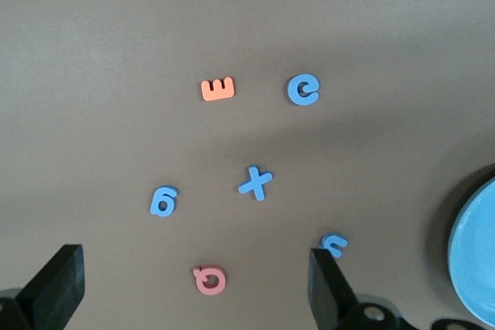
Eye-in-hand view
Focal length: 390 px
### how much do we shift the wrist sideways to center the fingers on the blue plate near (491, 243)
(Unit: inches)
Looks like 12.3 inches right.

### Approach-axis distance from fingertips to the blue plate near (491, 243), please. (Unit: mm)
Approx. 255 millimetres.

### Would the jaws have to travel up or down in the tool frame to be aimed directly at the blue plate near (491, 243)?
You'd move down.

